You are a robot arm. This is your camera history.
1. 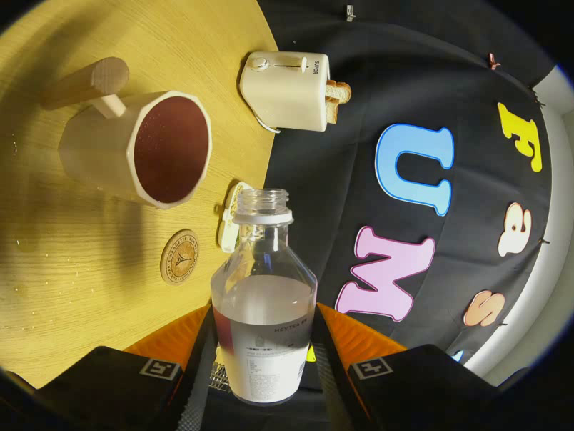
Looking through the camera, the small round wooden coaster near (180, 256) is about 0.30 m away.
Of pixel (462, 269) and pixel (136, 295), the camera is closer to pixel (136, 295).
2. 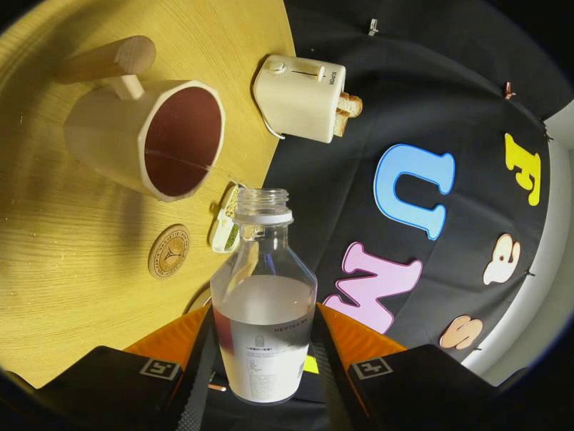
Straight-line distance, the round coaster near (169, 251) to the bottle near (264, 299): 0.23 m.
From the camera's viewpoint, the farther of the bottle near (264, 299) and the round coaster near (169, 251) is the round coaster.
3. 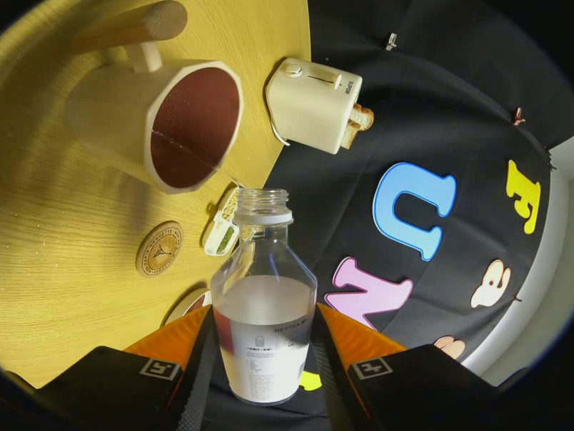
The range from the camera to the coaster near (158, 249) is 0.26 m.
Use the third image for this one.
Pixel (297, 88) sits 0.35 m from the camera.
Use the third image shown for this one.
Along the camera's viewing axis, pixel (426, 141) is 0.70 m out.
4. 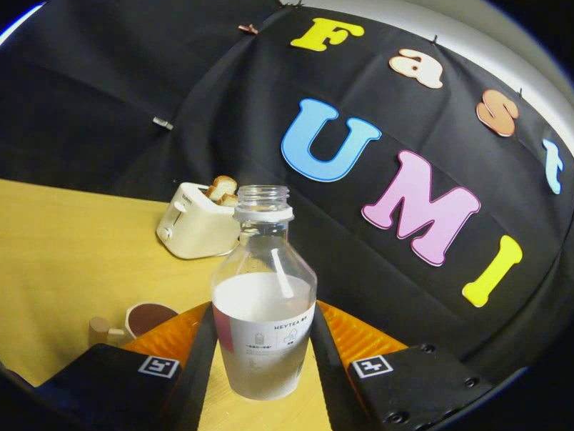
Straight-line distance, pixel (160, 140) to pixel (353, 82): 0.92 m.
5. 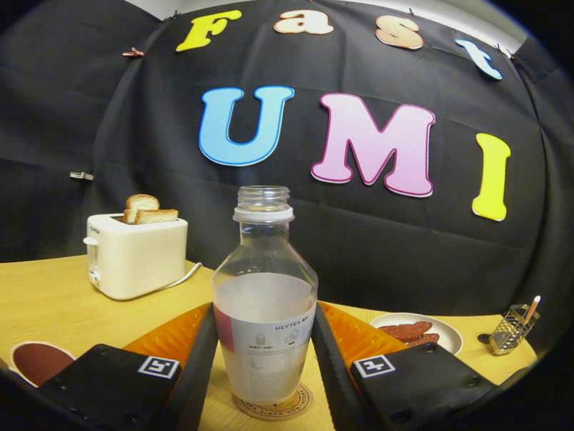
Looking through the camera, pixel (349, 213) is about 0.59 m away.
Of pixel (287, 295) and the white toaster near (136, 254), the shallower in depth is pixel (287, 295).
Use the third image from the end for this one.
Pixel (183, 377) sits 0.06 m from the camera.
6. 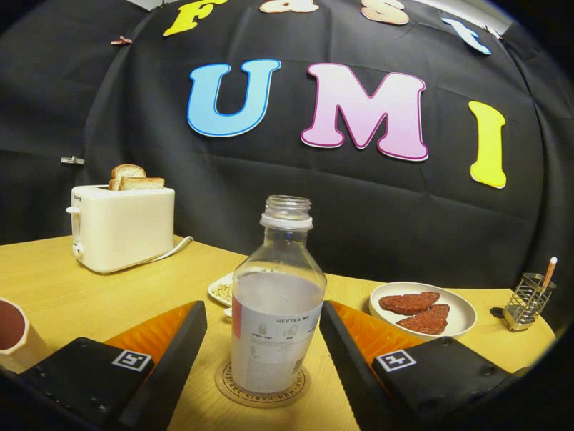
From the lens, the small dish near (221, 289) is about 0.31 m away.
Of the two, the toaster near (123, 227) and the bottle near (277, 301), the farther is the toaster.
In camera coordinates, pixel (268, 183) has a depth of 0.61 m.
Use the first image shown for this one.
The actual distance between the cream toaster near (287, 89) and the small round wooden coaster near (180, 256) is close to 0.36 m.
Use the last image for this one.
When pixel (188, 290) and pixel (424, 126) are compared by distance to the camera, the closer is pixel (188, 290).
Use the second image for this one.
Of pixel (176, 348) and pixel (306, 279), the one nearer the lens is pixel (176, 348).
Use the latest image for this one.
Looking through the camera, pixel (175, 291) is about 0.31 m away.
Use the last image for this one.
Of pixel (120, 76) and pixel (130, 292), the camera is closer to pixel (130, 292).
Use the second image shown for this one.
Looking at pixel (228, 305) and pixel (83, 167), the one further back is pixel (83, 167).
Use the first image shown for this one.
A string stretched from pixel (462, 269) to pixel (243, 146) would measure 0.86 m.
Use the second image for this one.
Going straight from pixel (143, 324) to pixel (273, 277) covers 0.29 m.
